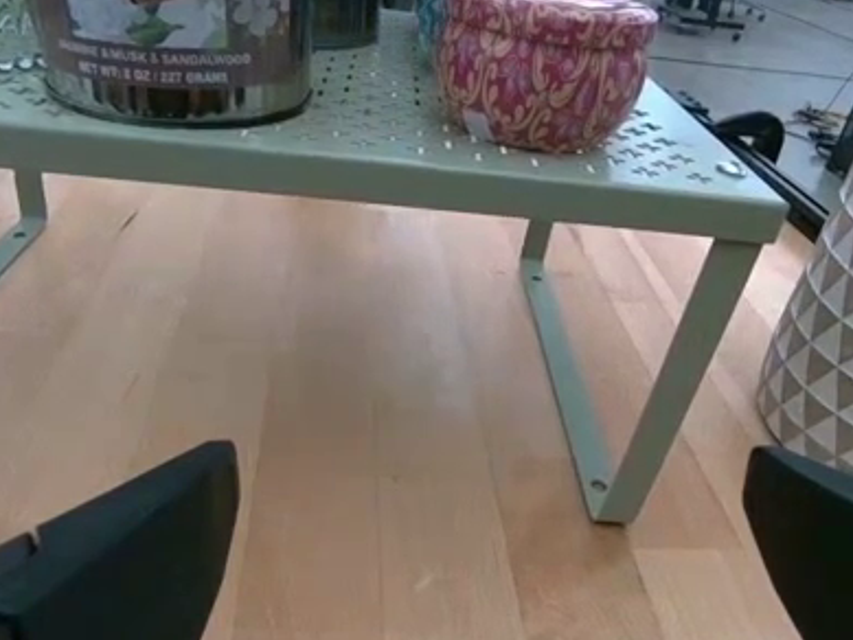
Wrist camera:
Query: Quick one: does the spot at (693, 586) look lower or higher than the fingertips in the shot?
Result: The spot at (693, 586) is lower in the shot.
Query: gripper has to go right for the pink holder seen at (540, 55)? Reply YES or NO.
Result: YES
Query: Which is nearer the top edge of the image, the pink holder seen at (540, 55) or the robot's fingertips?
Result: The pink holder seen at (540, 55) is nearer the top of the image than the robot's fingertips.
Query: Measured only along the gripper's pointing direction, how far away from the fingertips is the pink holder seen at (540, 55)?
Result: The pink holder seen at (540, 55): 10.7 centimetres.
